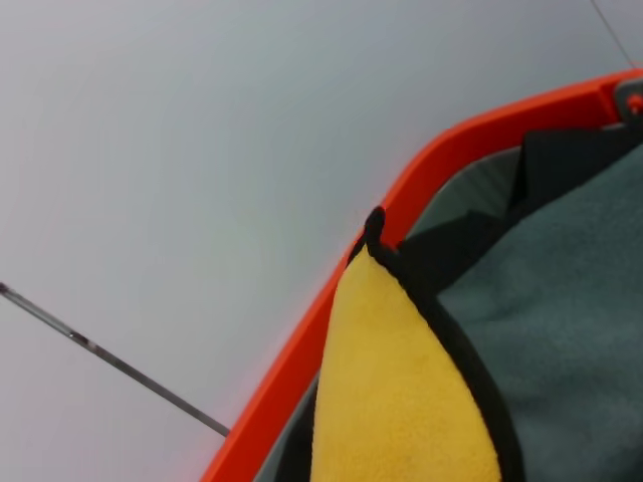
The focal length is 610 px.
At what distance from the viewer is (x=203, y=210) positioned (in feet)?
1.063

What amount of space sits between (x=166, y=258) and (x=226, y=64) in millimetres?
109

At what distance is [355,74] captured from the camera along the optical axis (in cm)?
36.5

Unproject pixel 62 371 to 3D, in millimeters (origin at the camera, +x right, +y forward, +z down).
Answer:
(-111, 272, 56)

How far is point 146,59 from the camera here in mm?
310

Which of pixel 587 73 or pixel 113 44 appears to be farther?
pixel 587 73

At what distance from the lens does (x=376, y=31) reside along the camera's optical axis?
0.367m

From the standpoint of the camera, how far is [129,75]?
0.307m

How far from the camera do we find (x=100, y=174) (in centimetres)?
29.7

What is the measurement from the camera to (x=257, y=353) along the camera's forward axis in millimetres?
338

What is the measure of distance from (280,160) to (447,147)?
107 millimetres

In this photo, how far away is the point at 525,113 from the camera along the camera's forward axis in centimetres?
34.0

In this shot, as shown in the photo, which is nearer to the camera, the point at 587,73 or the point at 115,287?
the point at 115,287

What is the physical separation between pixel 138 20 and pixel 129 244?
0.365 feet

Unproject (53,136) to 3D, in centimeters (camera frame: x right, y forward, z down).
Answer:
(-12.1, 28.6, -5.0)

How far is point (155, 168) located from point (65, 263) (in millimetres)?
65
